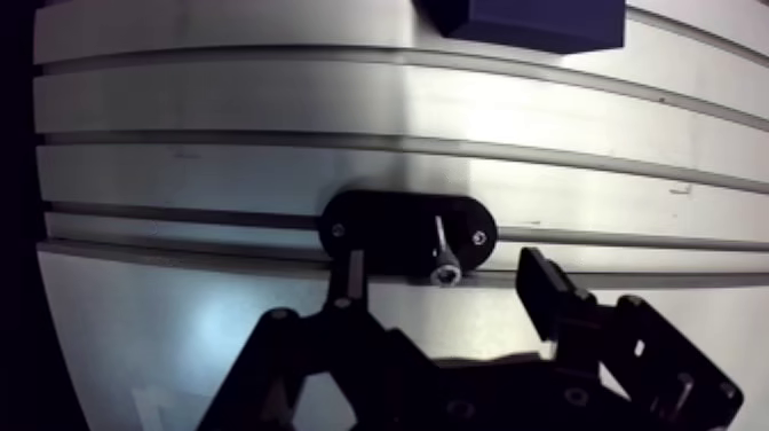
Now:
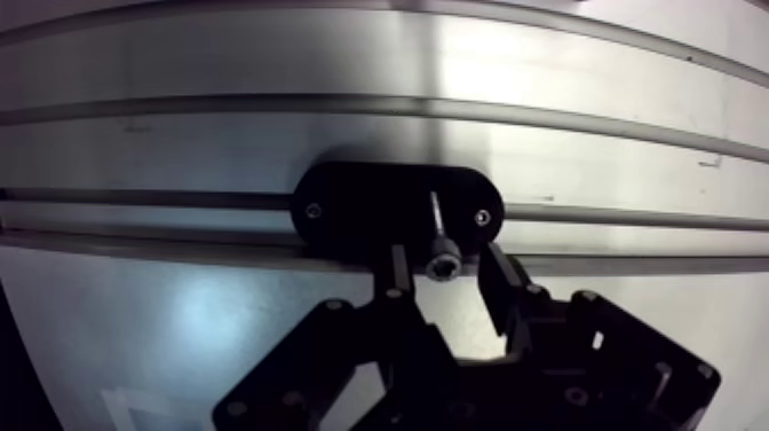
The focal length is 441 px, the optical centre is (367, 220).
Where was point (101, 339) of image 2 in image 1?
[138, 341]
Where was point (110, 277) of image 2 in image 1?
[153, 285]
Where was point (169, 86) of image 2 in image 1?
[216, 120]
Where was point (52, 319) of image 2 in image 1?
[91, 322]
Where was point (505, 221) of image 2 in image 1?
[498, 242]
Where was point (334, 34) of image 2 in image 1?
[359, 83]
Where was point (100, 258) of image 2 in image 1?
[144, 267]
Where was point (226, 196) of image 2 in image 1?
[262, 217]
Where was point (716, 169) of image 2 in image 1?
[687, 195]
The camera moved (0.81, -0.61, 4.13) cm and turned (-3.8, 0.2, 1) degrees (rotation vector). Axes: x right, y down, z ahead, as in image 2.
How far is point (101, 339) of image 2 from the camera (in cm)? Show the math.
In image 1: (138, 341)
Lens distortion: too large to triangulate
Estimated depth: about 23.8 cm
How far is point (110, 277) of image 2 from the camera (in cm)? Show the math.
In image 1: (153, 285)
Lens distortion: too large to triangulate
Estimated depth: about 22.2 cm
